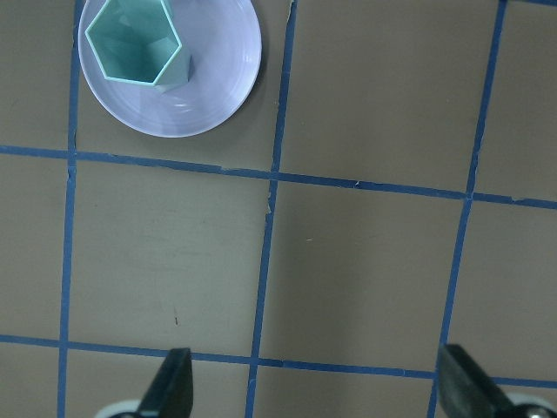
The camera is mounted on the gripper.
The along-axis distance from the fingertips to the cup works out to 31.4 centimeters.
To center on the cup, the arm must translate left.
